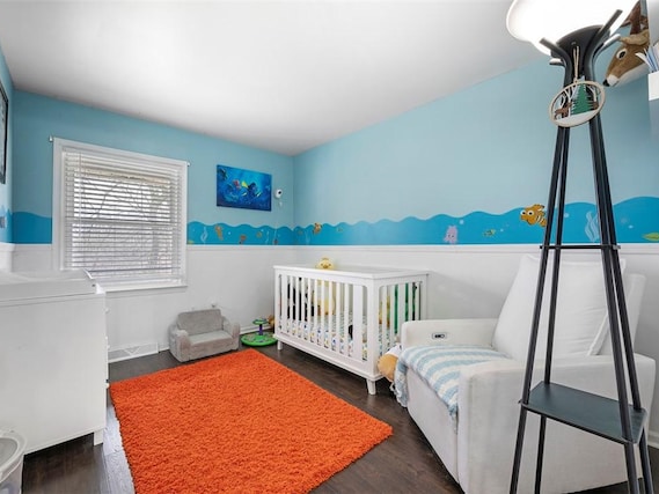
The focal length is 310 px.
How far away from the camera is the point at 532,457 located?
3.83ft

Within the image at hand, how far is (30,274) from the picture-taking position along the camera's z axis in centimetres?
179

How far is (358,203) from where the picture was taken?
10.1ft

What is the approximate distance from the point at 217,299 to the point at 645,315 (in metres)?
3.23

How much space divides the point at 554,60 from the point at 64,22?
2.23m

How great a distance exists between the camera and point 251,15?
1.55 meters

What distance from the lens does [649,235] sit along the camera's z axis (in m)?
1.61

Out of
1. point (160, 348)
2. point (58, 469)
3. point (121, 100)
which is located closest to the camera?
point (58, 469)

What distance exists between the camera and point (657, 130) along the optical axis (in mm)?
1374

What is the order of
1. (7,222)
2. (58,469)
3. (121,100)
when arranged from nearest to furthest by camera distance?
(58,469) → (7,222) → (121,100)

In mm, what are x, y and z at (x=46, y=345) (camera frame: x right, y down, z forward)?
(-1300, 453, 1417)

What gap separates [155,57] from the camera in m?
1.86

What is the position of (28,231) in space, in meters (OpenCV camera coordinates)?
(-2.27, -0.11, 2.32)

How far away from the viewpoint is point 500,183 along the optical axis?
211cm

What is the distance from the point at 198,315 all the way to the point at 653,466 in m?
3.16

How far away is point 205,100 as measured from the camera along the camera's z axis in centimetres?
242

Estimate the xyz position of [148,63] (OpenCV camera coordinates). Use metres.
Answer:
(-1.12, -1.14, 1.92)

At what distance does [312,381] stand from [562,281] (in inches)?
65.1

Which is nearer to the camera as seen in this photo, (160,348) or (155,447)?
(155,447)

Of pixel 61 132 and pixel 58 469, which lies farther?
pixel 61 132

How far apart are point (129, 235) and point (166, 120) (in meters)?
1.09

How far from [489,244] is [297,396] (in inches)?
64.2
